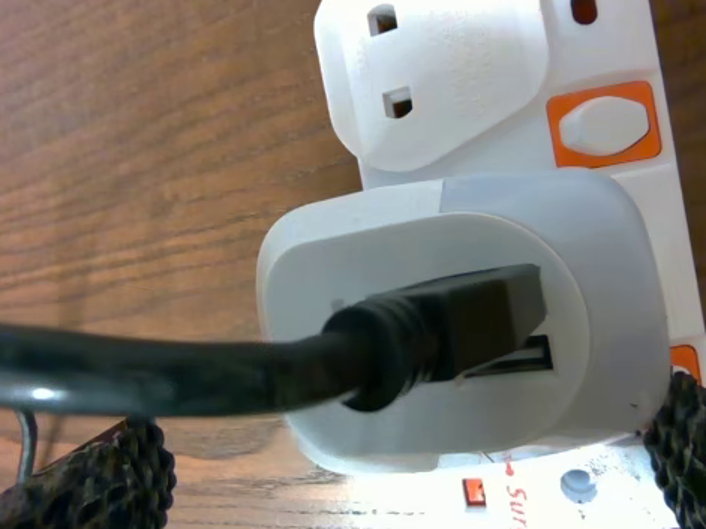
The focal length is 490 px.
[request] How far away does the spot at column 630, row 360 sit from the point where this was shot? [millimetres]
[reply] Approx. 67 millimetres
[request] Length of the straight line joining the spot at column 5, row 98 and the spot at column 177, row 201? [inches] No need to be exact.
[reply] Approx. 4 inches
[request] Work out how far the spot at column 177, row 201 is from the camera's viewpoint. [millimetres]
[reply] Approx. 168 millimetres
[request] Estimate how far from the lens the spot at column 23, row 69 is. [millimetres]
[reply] Approx. 190 millimetres
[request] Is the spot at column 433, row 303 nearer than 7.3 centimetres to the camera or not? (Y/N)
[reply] Y
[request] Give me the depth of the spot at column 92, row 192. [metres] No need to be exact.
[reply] Approx. 0.18 metres
